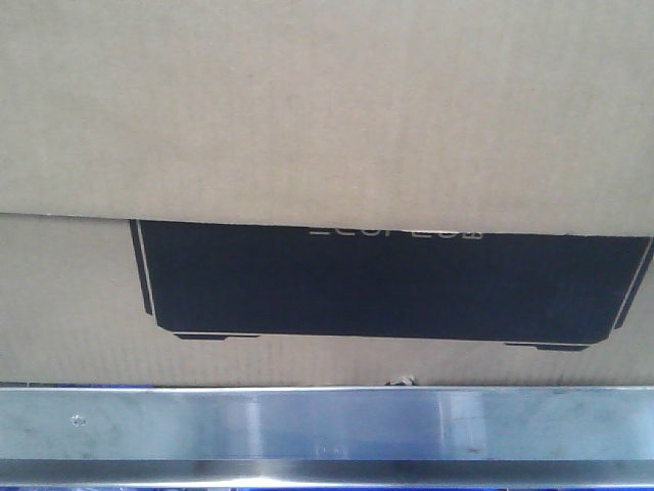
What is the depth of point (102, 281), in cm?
25.5
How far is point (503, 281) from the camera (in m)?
0.257
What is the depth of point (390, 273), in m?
0.253
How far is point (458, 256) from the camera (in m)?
0.248
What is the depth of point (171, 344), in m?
0.278
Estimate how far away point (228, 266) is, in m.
0.251
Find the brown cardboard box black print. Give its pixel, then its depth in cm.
(204, 225), 24.0 cm
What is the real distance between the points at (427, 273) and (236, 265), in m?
0.096
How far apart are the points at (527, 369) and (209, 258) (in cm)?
18.8
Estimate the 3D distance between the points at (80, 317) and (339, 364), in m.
0.143
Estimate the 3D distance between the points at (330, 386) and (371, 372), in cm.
2.5
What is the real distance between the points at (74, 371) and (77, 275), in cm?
6.8
